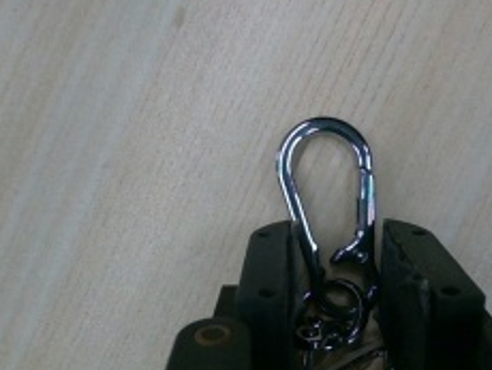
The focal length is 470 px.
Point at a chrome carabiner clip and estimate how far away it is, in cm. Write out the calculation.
Pixel: (326, 197)
Edge pixels: (320, 117), (337, 316)
Apparent span = sqrt((337 - 320)^2 + (316 - 117)^2) = 200 px
Actual span: about 4.5 cm
Distance = focal length * actual span / apparent span = 470 * 4.5 / 200 = 10.6 cm
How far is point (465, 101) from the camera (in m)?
0.11
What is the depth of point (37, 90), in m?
0.11
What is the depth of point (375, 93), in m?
0.11
